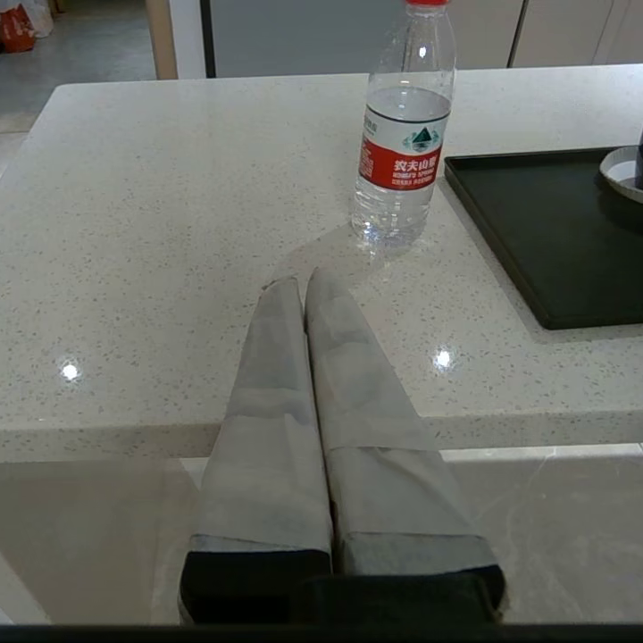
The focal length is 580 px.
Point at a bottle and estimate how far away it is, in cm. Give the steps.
Position in the image: (401, 135)
Edges: (362, 119), (445, 134)
Size in the image = √((445 - 362)² + (134 - 119)²) = 84 px
True size ≈ 6.2 cm
Depth = focal length × true size / size in the image = 580 × 6.2 / 84 = 42.8 cm
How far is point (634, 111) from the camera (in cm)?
67.4
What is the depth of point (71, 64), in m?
3.790
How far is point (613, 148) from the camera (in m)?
0.583
